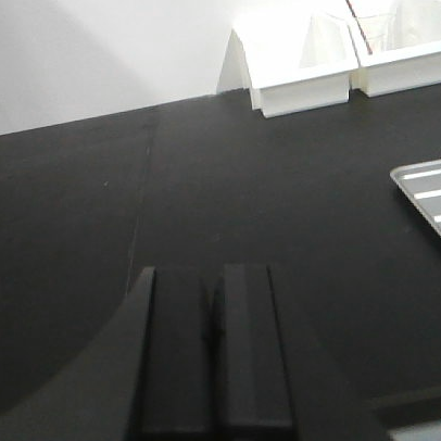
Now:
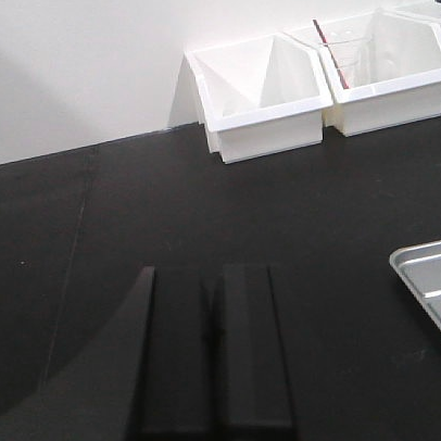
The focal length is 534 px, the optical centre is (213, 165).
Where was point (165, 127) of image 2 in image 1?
[214, 92]
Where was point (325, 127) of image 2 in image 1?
[351, 89]
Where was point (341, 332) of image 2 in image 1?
[350, 219]
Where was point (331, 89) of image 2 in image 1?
[357, 54]
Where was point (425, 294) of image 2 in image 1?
[415, 195]
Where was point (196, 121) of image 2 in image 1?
[241, 87]
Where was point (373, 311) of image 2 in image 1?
[375, 207]
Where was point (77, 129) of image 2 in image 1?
[140, 92]
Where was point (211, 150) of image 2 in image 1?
[254, 107]
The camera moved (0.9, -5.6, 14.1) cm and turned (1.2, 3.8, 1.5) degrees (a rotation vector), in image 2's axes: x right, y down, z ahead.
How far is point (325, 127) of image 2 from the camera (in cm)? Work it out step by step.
In image 1: (351, 89)
Lens distortion: small
Corrected for the turn = (351, 89) rotated by (-1.2, -3.8, -1.5) degrees = (312, 98)
Disparity in y = 98 - 127 = -29 px
Pixels from centre = 98 - 165 = -67 px
Depth = (focal length * move down - pixels from centre * move ahead) / disparity = (534 * (-5.6) - (-67) * 14.1) / (-29) = (-2990.4 - (-944.7)) / (-29) = -2045.7 / (-29) = 70.5 cm
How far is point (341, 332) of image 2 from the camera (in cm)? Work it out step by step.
In image 1: (350, 219)
Lens distortion: small
Corrected for the turn = (350, 219) rotated by (-1.2, -3.8, -1.5) degrees = (315, 226)
Disparity in y = 226 - 332 = -106 px
Pixels from centre = 226 - 165 = 61 px
Depth = (focal length * move down - pixels from centre * move ahead) / disparity = (534 * (-5.6) - 61 * 14.1) / (-106) = (-2990.4 - 860.1) / (-106) = -3850.5 / (-106) = 36.3 cm
